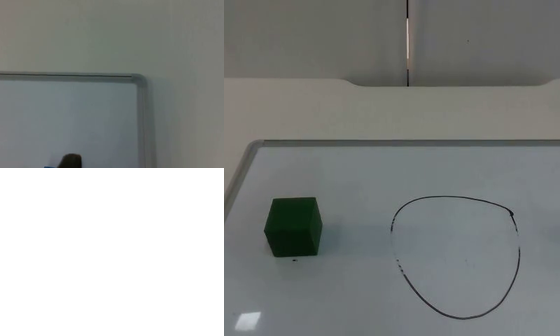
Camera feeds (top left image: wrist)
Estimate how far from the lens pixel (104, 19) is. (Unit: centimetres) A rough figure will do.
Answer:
57 centimetres
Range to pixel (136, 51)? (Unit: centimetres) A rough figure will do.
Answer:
53 centimetres
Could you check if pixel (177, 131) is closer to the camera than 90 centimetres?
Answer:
yes
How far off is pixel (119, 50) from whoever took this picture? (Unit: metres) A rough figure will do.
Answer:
0.53 metres
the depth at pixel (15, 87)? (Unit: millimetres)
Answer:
484 millimetres
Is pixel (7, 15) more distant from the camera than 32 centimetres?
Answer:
yes
